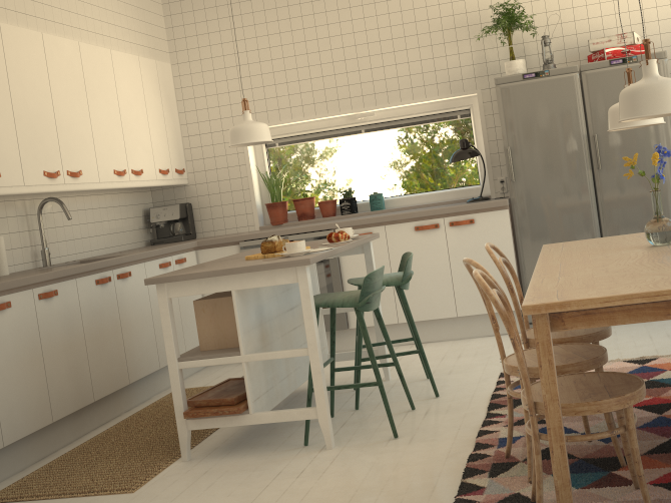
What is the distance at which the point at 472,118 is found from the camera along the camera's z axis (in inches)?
263

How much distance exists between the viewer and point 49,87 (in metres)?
5.42

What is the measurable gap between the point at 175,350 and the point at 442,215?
2.52 metres

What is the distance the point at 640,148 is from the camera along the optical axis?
5.73 meters

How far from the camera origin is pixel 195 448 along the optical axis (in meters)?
4.41

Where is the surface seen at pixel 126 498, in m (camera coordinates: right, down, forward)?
(-0.86, 1.02, 3.80)

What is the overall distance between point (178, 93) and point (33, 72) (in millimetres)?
1904

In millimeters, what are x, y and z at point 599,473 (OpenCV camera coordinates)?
(938, 789, 3131)

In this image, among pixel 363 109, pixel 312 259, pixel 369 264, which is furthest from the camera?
pixel 363 109

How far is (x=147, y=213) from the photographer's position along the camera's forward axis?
7140mm

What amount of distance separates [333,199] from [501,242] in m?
1.47

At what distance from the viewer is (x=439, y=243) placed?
6.11m

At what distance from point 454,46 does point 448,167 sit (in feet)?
3.02

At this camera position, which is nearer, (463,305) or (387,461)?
(387,461)

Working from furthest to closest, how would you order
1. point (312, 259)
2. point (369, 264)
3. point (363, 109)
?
point (363, 109), point (369, 264), point (312, 259)

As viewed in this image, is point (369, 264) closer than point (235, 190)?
Yes

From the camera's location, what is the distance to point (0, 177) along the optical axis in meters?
4.88

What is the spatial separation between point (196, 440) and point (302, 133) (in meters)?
3.15

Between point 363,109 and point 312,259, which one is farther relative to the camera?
point 363,109

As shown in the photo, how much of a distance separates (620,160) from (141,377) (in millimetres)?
3379

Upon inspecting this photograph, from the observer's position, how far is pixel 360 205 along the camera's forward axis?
6.95 m

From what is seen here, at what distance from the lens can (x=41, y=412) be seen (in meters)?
4.62

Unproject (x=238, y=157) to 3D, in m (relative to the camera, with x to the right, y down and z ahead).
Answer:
(-0.75, -0.74, 7.02)
